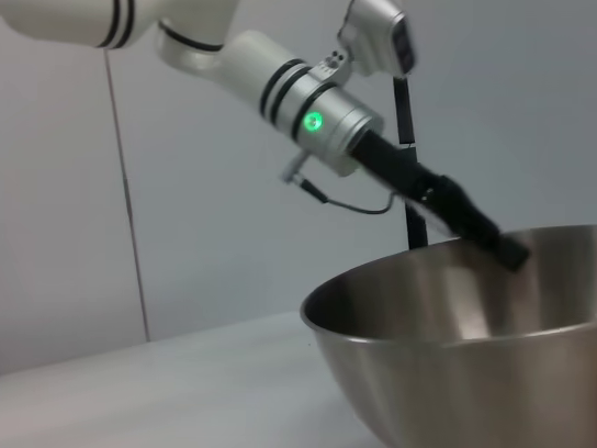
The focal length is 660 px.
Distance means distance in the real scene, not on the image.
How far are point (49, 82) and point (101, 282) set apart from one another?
241 millimetres

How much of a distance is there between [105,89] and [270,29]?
23.2 cm

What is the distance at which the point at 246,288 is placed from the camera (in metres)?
0.896

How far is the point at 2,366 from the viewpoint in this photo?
777mm

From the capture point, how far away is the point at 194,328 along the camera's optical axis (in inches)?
34.27

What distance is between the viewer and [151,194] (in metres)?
0.836

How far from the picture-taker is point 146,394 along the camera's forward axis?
2.088ft

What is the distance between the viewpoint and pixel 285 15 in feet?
2.948

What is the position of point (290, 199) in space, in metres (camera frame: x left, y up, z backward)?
(0.011, 0.034, -0.914)

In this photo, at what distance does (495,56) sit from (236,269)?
0.422 metres

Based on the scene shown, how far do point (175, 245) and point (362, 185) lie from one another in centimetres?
28.3

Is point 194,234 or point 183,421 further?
point 194,234

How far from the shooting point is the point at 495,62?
0.790m

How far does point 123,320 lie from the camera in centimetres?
83.2

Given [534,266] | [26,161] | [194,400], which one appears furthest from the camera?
[26,161]

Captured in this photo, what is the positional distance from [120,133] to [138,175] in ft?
0.178

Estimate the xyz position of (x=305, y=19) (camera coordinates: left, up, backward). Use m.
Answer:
(-0.010, 0.279, -0.910)

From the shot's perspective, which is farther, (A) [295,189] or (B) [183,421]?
(A) [295,189]

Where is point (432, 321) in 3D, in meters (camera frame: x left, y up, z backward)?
(-0.096, -0.070, -0.473)

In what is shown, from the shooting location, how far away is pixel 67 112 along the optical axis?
2.601 feet

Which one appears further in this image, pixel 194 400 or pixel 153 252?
pixel 153 252

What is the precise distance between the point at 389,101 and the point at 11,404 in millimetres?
632

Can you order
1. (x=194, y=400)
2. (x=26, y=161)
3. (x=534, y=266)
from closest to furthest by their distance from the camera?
(x=534, y=266) → (x=194, y=400) → (x=26, y=161)
